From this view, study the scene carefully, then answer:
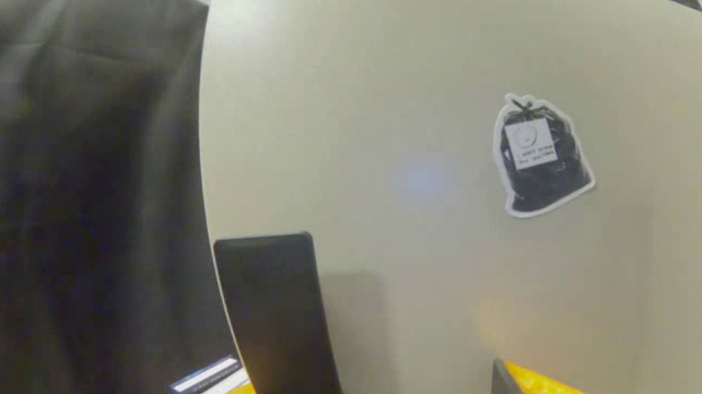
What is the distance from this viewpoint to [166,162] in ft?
2.227

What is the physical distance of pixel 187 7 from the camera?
68.3cm

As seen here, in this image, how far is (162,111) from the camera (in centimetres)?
66.6

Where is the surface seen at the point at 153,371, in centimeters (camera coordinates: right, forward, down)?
(-42.8, 56.9, 38.5)

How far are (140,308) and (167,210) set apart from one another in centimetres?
23.2

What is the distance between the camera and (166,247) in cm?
66.3

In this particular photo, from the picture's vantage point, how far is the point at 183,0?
0.667m

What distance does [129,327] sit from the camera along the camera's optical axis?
560mm

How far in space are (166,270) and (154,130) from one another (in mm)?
323

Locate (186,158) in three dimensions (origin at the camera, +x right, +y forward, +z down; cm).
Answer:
(-35.9, 71.7, -10.0)

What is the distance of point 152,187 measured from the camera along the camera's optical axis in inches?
25.57

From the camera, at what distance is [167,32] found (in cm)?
64.8

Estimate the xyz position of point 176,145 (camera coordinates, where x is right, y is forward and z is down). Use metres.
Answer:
(-0.376, 0.698, -0.131)

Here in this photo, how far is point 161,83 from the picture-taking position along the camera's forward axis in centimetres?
65.7
